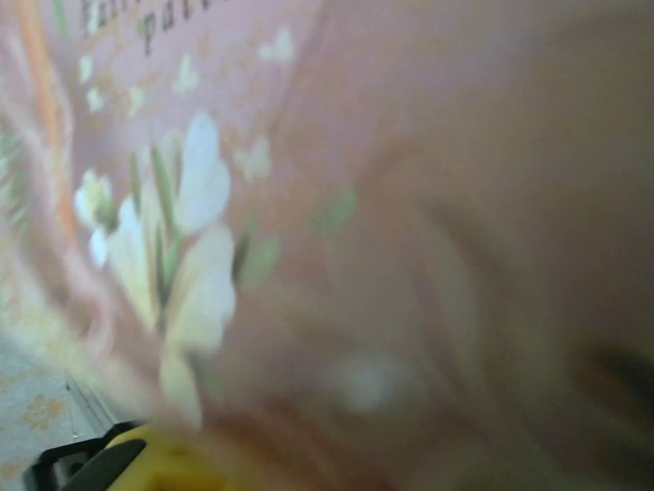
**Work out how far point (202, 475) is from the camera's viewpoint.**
Looks like 59 millimetres.

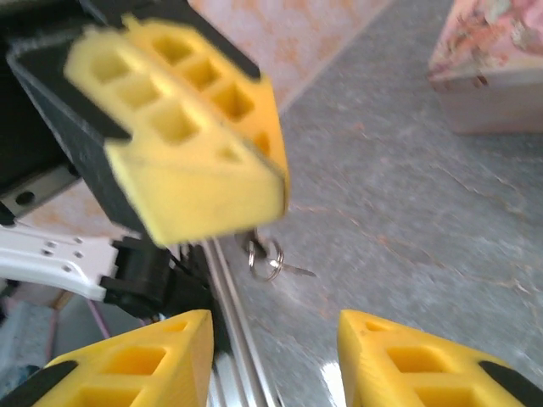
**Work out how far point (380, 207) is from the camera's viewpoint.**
Looks like 379 millimetres.

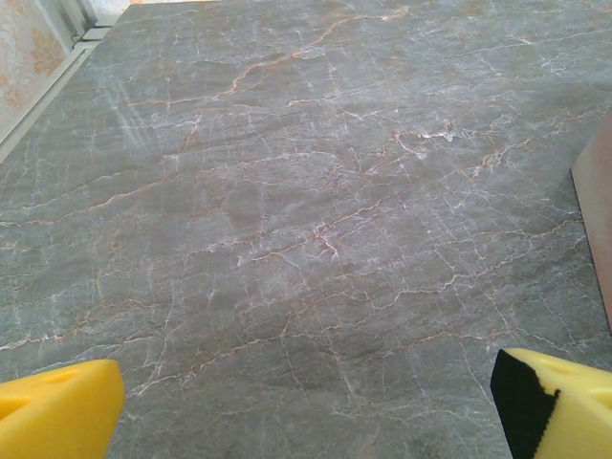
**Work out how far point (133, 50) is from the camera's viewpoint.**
Looks like 339 millimetres.

